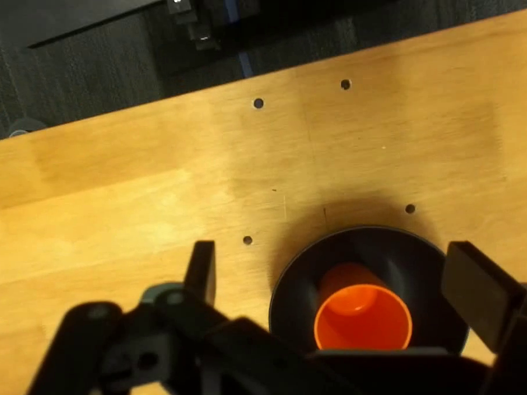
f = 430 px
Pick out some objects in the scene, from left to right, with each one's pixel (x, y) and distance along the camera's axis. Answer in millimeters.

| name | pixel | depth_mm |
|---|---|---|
| orange cup | [356, 310] | 407 |
| black bowl | [409, 265] | 399 |

